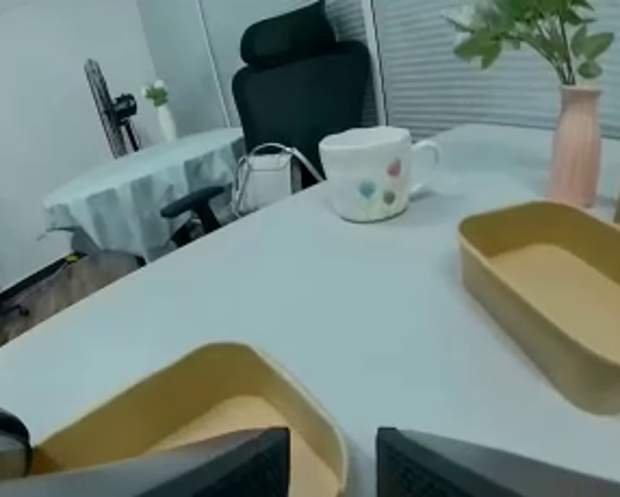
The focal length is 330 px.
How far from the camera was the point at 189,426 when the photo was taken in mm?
161

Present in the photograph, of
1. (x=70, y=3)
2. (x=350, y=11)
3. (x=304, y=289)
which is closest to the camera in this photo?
(x=304, y=289)

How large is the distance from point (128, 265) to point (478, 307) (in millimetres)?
2449

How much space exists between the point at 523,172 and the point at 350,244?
30.0 cm

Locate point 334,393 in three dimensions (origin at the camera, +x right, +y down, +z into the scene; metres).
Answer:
(0.014, 0.083, 0.176)

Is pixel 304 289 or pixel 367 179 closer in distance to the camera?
pixel 304 289

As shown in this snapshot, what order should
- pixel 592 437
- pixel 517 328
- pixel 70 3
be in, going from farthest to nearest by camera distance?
pixel 70 3, pixel 517 328, pixel 592 437

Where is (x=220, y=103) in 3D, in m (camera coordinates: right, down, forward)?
(-0.527, -0.846, 1.807)

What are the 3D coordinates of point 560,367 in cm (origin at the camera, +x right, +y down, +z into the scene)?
(12.5, 5.9, 13.1)

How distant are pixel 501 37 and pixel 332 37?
0.751 m

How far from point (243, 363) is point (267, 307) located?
3.96 inches

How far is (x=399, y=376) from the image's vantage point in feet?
0.581

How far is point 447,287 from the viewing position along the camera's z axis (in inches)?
9.27

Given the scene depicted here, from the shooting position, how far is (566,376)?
12.8 cm

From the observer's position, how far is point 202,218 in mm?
1091

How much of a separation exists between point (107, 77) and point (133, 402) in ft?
9.753

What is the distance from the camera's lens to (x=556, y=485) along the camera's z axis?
54mm

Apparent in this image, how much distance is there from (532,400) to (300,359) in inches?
5.50

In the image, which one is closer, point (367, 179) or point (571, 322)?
point (571, 322)

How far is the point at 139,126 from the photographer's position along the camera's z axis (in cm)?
245.9

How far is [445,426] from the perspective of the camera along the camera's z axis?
0.142 meters

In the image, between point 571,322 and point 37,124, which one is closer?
point 571,322

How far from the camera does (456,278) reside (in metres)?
0.243
